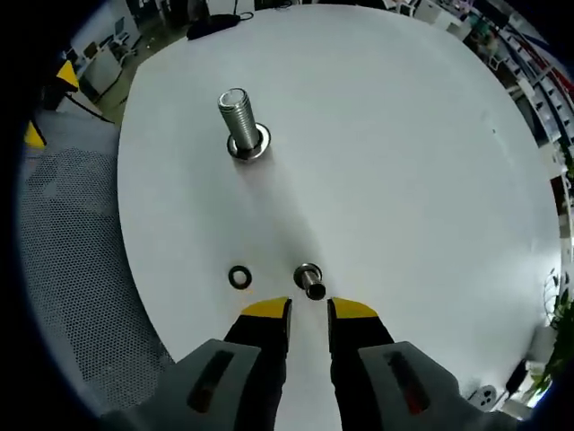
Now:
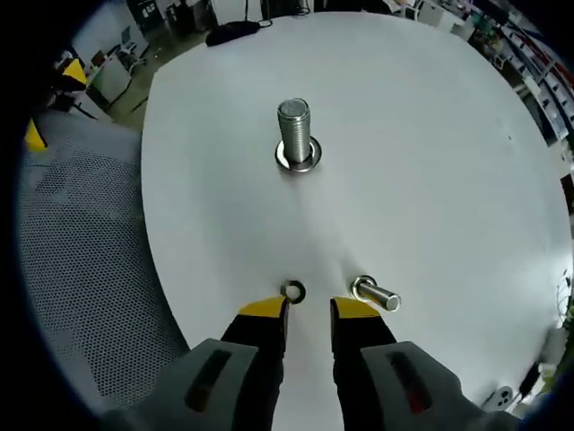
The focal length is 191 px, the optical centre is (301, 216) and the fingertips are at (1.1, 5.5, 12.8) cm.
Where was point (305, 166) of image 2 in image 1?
[253, 154]
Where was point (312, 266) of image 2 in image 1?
[262, 253]
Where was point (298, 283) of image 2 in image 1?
[244, 268]
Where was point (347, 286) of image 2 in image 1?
[293, 274]
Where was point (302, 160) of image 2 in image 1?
[251, 148]
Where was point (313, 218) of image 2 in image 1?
[262, 205]
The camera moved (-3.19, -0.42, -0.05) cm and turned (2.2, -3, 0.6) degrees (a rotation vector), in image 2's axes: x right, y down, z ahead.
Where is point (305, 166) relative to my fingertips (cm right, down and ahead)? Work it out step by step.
Match in image 1: (253, 154)
Lens distortion: small
Without the rotation = (253, 154) rotated by (-2.2, 3, -0.6) degrees = (263, 163)
Parallax in x = 263 - 305 = -42 px
Pixels from centre = 263 - 301 = -38 px
Depth = (focal length * move right - pixels from centre * move ahead) / parallax = (191 * (-3.19) - (-38) * (-0.05)) / (-42) = (-609.29 - 1.9) / (-42) = -611.19 / (-42) = 14.6 cm
Right of the camera = (x - centre x) * depth / focal length = (305 - 301) * 14.6 / 191 = 0.3 cm
Down from the camera = (y - centre y) * depth / focal length = (166 - 216) * 14.6 / 191 = -3.8 cm
From the fingertips = (right, down, depth) - fingertips = (0.3, -3.8, 14.6) - (1.1, 5.5, 12.8) = (-0.8, -9.3, 1.8) cm
Would the fingertips close on that exact spot? no
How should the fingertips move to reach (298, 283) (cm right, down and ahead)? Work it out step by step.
Match in image 1: (244, 268)
Lens distortion: too large to triangulate
Depth by eye ≈ 13.7 cm
Right of the camera ≈ -0.3 cm
Down from the camera ≈ 5.0 cm
From the fingertips = (right, down, depth) - fingertips = (-0.3, 5.0, 13.7) - (1.1, 5.5, 12.8) = (-1.4, -0.5, 0.9) cm
Would the fingertips close on that exact spot? maybe
